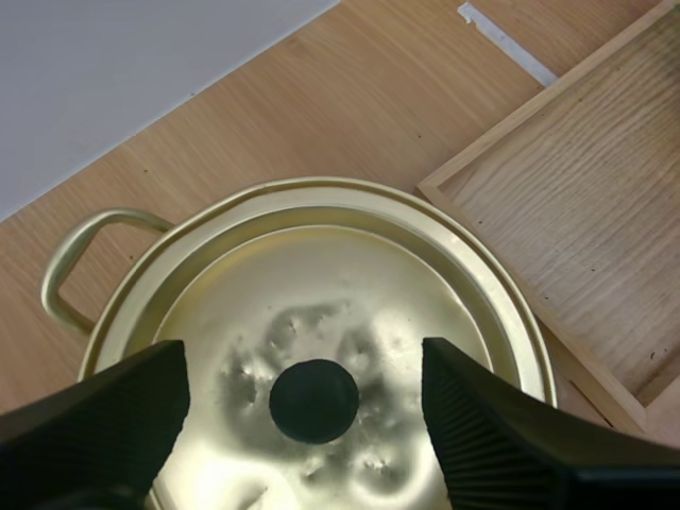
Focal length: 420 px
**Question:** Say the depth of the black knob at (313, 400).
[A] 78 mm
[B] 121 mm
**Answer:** [B]

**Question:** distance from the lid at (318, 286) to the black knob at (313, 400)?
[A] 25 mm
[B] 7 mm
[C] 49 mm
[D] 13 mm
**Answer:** [C]

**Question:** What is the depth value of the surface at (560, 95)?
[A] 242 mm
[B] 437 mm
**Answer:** [A]

